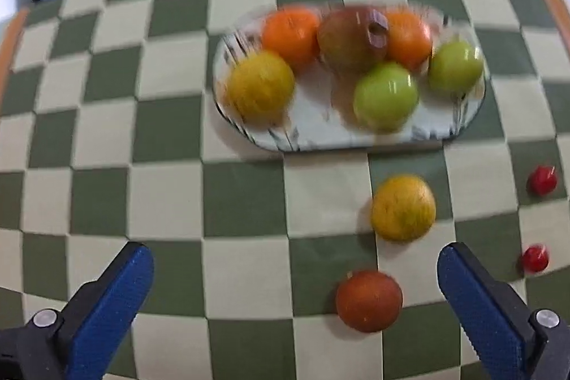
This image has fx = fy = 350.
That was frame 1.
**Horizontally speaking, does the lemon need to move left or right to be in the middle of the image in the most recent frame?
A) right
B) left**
B)

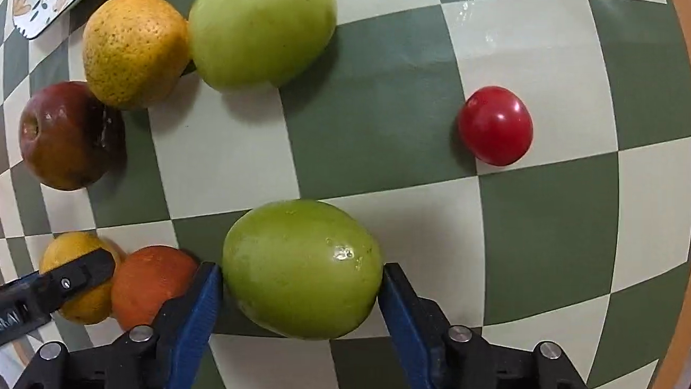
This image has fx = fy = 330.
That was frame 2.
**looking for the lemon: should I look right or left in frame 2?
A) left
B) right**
A)

